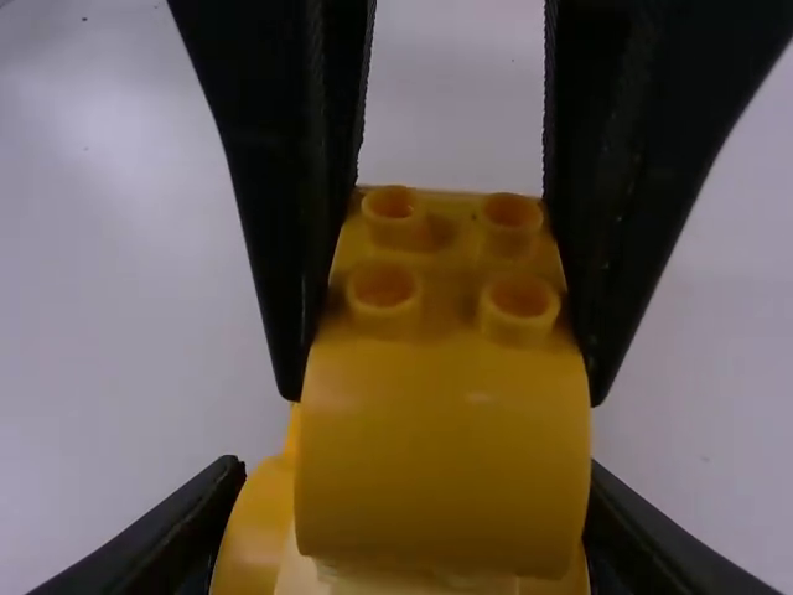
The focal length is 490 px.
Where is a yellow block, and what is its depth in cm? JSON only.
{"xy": [444, 449], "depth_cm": 5.2}
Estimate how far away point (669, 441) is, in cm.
11.5
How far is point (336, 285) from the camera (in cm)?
6.2
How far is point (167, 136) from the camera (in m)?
0.195
